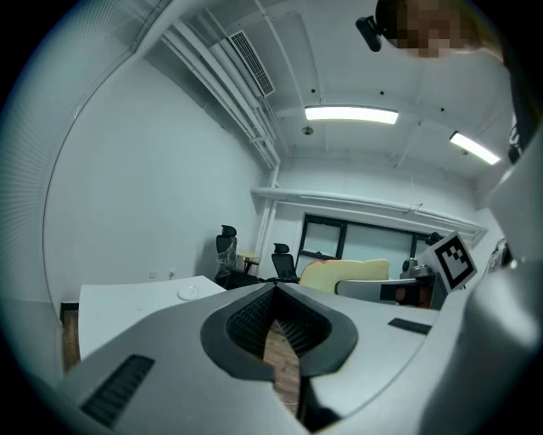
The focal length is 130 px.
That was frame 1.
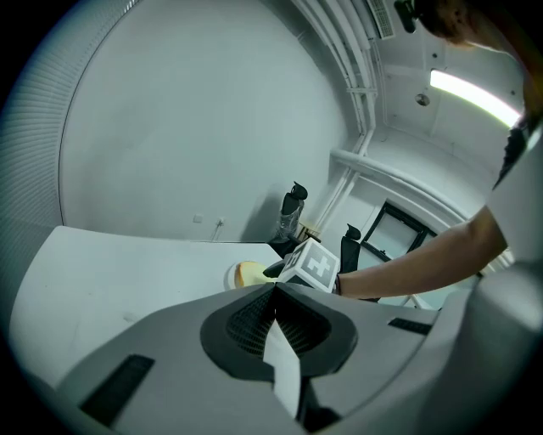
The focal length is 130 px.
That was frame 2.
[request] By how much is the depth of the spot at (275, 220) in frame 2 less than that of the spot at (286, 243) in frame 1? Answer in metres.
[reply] 0.81 metres
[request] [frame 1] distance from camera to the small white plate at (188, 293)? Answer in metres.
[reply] Approximately 0.60 metres
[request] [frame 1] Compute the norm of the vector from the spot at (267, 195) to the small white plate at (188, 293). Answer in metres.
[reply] Approximately 2.38 metres
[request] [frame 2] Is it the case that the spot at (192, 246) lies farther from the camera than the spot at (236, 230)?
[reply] No
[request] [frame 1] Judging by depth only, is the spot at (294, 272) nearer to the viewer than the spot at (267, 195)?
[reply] Yes
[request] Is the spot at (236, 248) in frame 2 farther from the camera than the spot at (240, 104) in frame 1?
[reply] No
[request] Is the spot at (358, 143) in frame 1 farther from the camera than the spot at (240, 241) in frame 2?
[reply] Yes
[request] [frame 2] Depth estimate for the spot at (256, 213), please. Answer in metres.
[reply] Approximately 1.67 metres
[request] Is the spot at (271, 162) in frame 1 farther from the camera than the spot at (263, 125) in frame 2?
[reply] Yes
